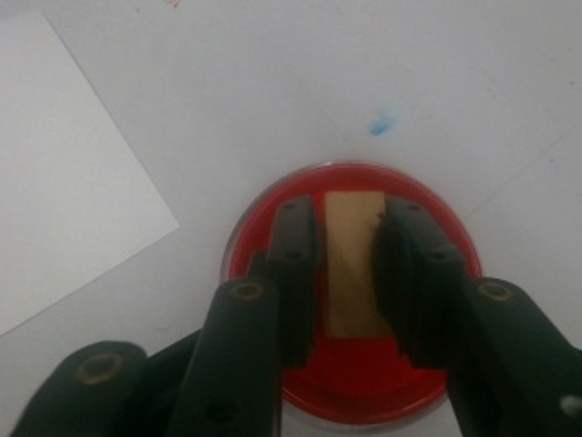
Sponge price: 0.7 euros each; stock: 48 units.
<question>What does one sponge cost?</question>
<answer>One sponge costs 0.7 euros.</answer>
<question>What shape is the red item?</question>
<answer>Round</answer>
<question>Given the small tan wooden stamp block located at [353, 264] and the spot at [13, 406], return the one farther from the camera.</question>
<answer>The spot at [13, 406].</answer>
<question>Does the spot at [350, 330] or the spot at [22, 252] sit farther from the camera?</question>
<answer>The spot at [22, 252].</answer>
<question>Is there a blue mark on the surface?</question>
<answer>Yes, there is.</answer>
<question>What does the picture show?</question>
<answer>Dark gripper fingers are positioned around a tan block over a round red dish on a white surface, with a white sheet to the left.</answer>
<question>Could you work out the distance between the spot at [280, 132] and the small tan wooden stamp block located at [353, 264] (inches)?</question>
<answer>2.7 inches.</answer>
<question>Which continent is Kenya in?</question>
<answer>Africa</answer>
